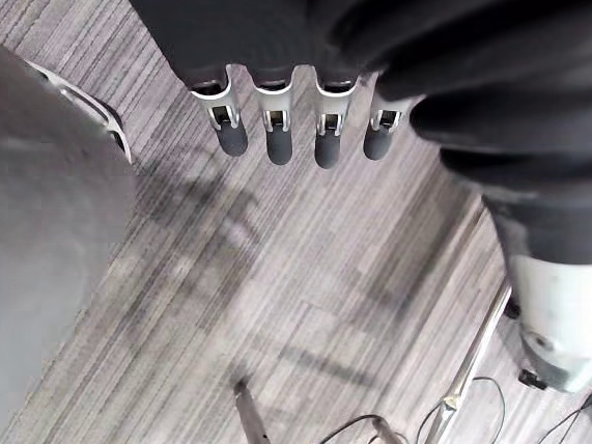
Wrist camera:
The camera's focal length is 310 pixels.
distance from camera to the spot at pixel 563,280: 8.7 centimetres
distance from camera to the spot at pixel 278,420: 68.5 centimetres
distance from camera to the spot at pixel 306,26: 7.0 centimetres
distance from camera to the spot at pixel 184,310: 59.6 centimetres
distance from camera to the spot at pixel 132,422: 58.8 centimetres
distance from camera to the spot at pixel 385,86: 7.6 centimetres
